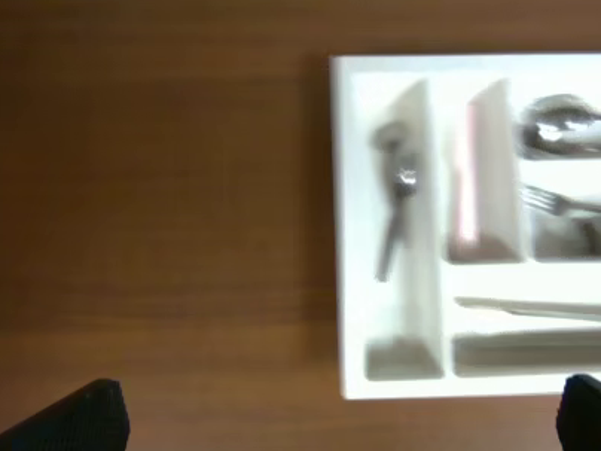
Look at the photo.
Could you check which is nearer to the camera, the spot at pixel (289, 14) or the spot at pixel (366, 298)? spot at pixel (366, 298)
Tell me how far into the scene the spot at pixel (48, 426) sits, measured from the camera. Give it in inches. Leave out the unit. 3.0
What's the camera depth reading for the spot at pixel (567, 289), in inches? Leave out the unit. 18.2
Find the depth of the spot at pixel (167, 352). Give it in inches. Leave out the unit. 19.2
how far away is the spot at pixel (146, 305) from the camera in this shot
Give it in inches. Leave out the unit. 19.7
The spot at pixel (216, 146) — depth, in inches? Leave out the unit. 21.0
